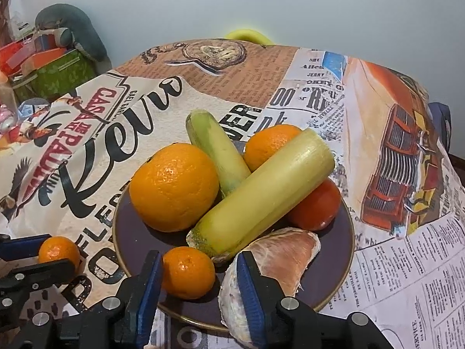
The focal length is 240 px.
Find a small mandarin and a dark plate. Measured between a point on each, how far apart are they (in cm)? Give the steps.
Small mandarin: pixel (188, 272), depth ~ 12.8 cm
Dark plate: pixel (135, 250), depth ~ 16.5 cm
Gap across the image ~ 4.0 cm
Depth gap = 16.5 - 12.8 = 3.7 cm
Distance = sqrt(gap across the image**2 + depth gap**2) = sqrt(4.0**2 + 3.7**2) = 5.4 cm
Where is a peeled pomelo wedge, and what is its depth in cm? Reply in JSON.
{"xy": [286, 258], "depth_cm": 14.0}
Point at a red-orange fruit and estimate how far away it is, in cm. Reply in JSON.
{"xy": [319, 207], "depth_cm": 15.9}
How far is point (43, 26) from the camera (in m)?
1.008
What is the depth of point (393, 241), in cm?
15.6
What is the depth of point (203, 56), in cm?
40.0
